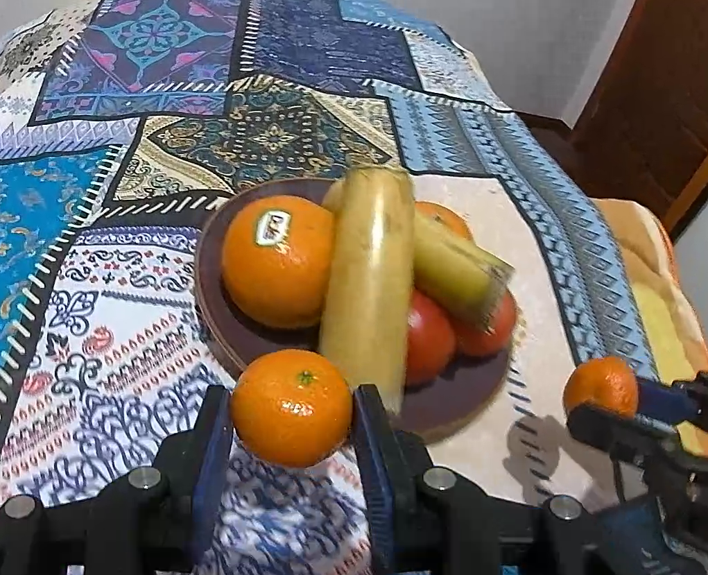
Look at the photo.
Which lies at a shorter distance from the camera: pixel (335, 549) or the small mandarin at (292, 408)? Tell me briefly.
The small mandarin at (292, 408) is closer to the camera.
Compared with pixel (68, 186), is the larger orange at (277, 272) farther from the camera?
No
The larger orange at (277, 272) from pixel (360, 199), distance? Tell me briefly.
Close to 0.048 meters.
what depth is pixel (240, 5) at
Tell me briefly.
Approximately 0.415 meters.
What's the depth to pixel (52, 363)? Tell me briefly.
Estimated at 0.168 meters.
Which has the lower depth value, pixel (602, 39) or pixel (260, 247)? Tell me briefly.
Pixel (260, 247) is in front.
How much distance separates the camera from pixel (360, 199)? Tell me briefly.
0.176 meters.
